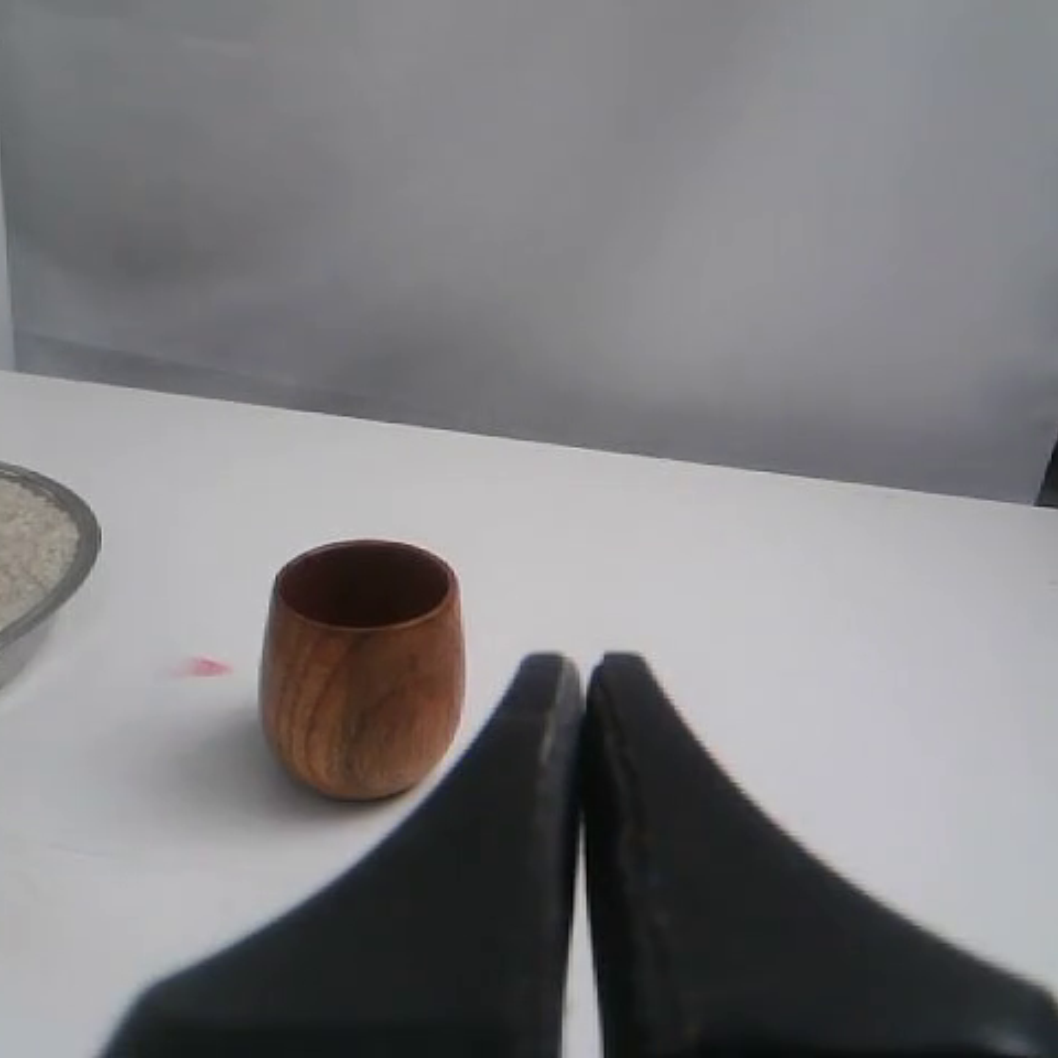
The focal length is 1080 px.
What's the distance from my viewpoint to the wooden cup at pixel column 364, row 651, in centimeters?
36 cm
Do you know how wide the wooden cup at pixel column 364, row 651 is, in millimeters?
71 mm
